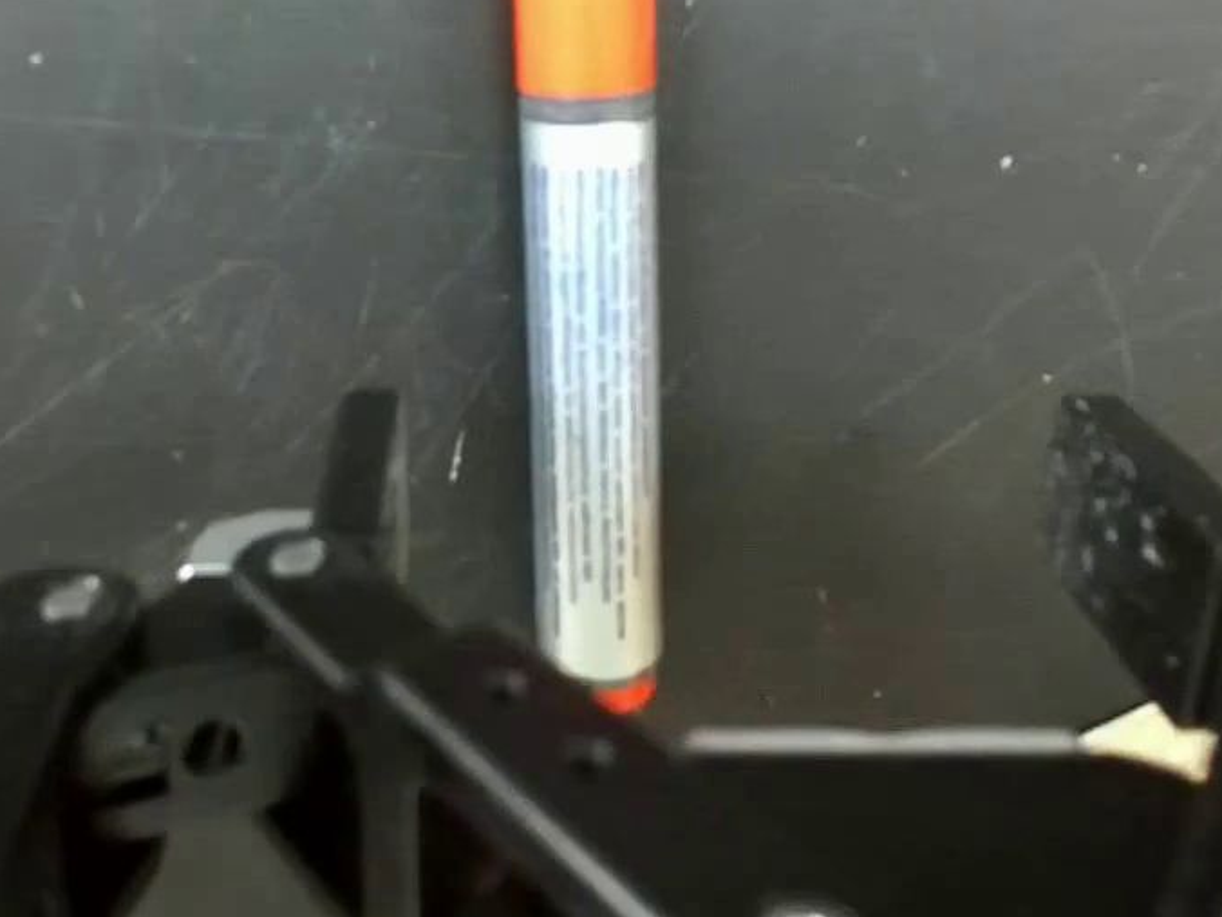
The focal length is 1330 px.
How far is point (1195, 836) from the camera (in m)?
0.077
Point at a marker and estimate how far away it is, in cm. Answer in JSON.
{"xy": [590, 277], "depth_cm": 17.8}
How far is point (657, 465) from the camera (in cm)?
19.4
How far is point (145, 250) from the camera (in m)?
0.190
